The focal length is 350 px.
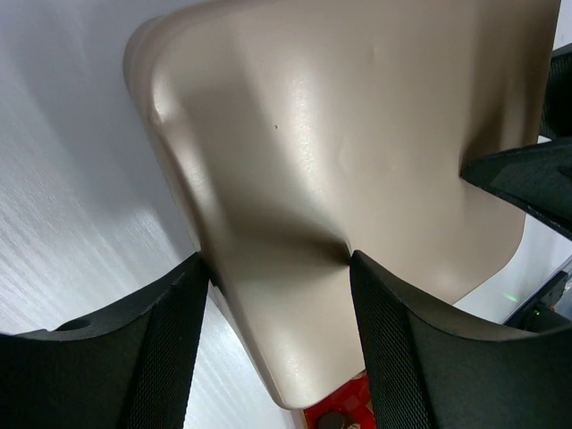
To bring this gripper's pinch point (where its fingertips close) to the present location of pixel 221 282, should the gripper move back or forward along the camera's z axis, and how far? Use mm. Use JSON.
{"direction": "back", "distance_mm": 23}

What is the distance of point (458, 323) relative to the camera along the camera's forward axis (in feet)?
0.242

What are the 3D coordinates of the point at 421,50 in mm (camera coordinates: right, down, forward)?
(49, -61, 128)

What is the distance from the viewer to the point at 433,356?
0.218 feet

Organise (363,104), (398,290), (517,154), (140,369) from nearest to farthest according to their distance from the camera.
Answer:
1. (140,369)
2. (398,290)
3. (363,104)
4. (517,154)

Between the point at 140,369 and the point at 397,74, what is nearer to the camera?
the point at 140,369

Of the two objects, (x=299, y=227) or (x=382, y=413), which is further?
(x=299, y=227)

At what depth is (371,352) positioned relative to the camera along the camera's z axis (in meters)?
0.113

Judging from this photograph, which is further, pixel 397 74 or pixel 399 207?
pixel 399 207

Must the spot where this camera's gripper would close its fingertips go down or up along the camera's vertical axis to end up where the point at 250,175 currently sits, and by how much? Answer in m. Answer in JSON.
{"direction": "up", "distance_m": 0.031}

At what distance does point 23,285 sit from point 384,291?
0.151 m

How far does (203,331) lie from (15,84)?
15.6 centimetres

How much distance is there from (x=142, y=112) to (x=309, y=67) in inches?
2.05

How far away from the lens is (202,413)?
245 mm

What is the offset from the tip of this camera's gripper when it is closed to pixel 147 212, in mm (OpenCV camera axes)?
(-63, -20, 17)

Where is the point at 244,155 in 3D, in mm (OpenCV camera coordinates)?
(-13, -19, 111)

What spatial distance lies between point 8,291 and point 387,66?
17.8cm

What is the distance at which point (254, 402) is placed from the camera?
273 millimetres

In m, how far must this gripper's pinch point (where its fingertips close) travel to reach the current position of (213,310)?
0.085

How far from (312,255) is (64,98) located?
0.112 m

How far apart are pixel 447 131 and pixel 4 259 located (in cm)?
19.3

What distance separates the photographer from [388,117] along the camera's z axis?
0.432 feet

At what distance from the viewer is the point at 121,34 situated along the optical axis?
0.133m

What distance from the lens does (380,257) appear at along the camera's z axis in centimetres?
15.8

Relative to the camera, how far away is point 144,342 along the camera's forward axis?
77 mm

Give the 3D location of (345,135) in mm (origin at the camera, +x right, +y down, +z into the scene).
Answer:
(21, -29, 125)

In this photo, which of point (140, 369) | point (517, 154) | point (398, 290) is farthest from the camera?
point (517, 154)
